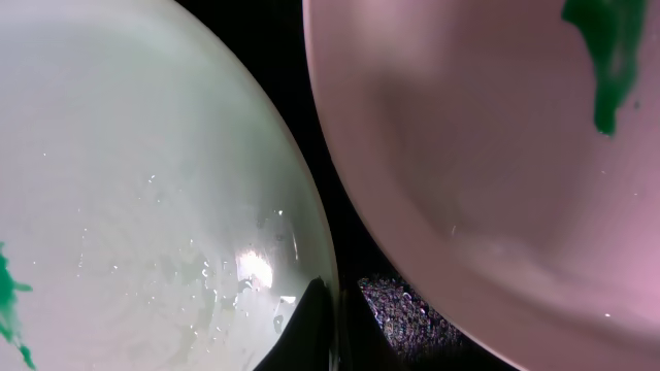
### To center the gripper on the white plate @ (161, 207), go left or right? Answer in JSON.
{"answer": "left"}

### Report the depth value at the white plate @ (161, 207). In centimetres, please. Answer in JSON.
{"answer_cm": 10.9}

